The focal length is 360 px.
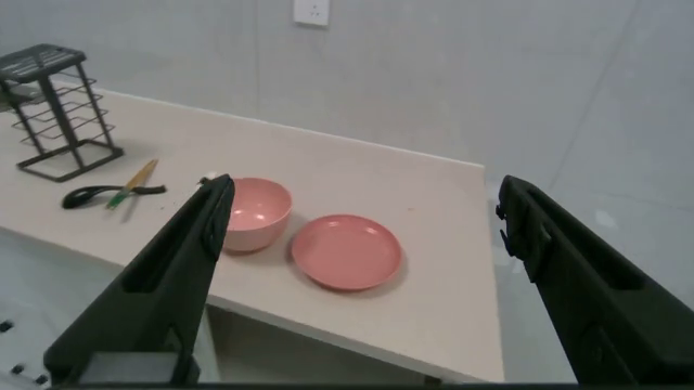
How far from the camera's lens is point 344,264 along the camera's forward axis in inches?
19.87

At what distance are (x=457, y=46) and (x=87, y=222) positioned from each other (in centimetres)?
76.4

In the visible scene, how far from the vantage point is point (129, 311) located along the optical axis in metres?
0.07

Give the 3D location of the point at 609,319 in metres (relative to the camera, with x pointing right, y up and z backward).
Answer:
(0.054, -0.025, -0.070)

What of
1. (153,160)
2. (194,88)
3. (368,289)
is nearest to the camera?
(368,289)

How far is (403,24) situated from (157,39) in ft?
2.17

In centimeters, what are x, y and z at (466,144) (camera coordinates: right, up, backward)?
(30.8, 12.5, -86.6)

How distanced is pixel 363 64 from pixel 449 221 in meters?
0.44

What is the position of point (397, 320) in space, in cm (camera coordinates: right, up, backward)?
(6.7, -15.2, -42.7)

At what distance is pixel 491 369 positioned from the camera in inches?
14.92

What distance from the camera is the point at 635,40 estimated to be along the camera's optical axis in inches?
25.32

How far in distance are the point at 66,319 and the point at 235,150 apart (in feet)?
1.61

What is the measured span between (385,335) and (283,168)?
418mm

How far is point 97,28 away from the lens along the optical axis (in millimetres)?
994

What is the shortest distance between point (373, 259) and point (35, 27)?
1.26 meters

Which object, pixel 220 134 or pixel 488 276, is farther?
pixel 220 134

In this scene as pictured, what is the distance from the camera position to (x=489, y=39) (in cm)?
71.9

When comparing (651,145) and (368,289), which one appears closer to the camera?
(368,289)

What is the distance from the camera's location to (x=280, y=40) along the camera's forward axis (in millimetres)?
861

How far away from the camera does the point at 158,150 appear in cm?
76.6

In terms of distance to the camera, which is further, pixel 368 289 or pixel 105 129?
pixel 105 129

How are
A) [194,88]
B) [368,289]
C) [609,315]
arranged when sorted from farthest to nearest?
1. [194,88]
2. [368,289]
3. [609,315]

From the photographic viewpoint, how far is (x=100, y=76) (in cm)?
106.5
